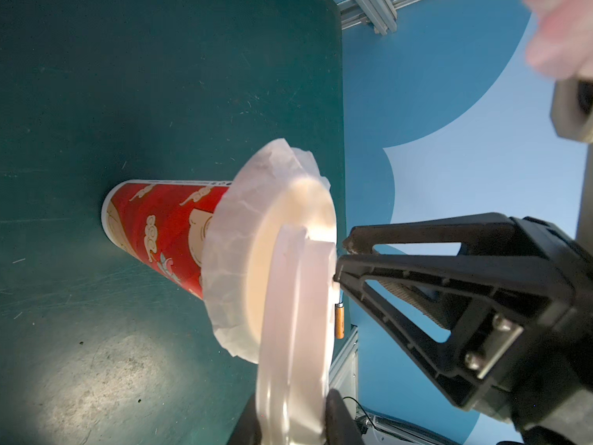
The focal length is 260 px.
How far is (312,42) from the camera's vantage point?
46.8 cm

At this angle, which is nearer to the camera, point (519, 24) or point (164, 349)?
point (164, 349)

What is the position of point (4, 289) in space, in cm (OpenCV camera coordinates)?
(-18.9, 4.1, 16.8)

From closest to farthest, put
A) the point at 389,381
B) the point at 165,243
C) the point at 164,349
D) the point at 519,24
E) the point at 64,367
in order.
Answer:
the point at 165,243, the point at 64,367, the point at 164,349, the point at 519,24, the point at 389,381

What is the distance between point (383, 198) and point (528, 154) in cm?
27.0

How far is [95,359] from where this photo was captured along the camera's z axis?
21.2 centimetres

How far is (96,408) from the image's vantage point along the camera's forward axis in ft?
0.700

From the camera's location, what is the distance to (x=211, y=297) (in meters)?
0.104

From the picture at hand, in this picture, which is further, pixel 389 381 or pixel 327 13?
pixel 389 381

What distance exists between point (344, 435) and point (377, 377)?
773 mm

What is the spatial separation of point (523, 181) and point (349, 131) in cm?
35.3

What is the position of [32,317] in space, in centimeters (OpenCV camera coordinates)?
(-18.4, 6.2, 17.9)

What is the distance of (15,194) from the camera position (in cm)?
17.1

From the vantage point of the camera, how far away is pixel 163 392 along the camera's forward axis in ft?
0.860

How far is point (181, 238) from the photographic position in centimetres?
13.9

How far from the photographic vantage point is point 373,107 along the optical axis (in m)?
0.592

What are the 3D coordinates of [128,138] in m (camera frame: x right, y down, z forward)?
(-0.142, -0.066, 0.226)

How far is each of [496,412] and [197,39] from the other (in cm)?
35.2

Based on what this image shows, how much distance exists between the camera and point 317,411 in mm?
73

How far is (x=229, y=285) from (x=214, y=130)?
0.238 metres

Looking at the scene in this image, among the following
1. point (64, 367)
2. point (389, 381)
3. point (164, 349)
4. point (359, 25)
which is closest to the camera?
point (64, 367)

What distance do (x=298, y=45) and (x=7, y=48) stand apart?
0.352 metres
